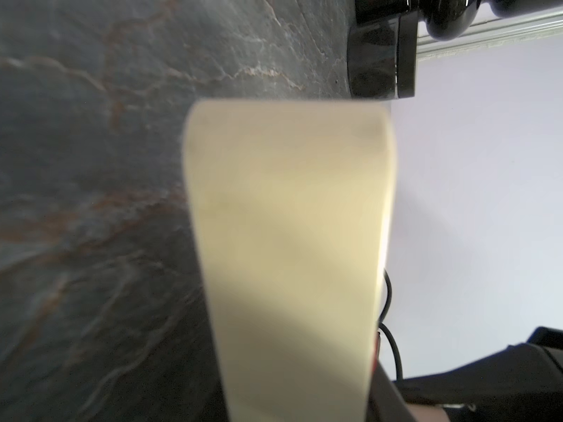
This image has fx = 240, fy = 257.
The extra depth of the spot at (512, 194) over the spot at (166, 209) is four hundred ten millimetres.
For the spot at (434, 341) versus the spot at (135, 106), closer to the camera is the spot at (135, 106).
The real-world distance between the spot at (95, 67) and the spot at (135, 106) is approximately ten millimetres.
Out of the spot at (507, 125) and the spot at (34, 240), the one further from the camera is the spot at (507, 125).
The segment joining the spot at (512, 194) and the spot at (507, 125) has a length of one hundred forty-five millimetres.
